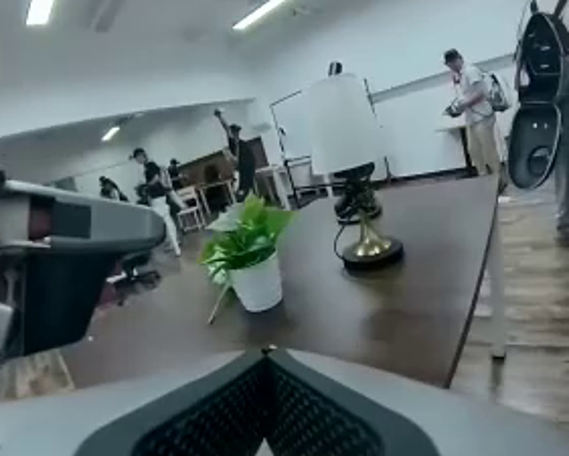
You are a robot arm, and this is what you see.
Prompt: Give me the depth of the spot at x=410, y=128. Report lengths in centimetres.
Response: about 399.7 cm

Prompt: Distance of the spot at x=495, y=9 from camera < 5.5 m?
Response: yes

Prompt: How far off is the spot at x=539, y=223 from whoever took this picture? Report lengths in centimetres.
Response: about 191.9 cm

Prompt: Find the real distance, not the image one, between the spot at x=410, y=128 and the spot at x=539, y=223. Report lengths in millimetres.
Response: about 2494 mm

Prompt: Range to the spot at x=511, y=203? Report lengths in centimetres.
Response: about 243.6 cm

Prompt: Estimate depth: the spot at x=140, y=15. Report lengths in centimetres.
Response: about 314.9 cm

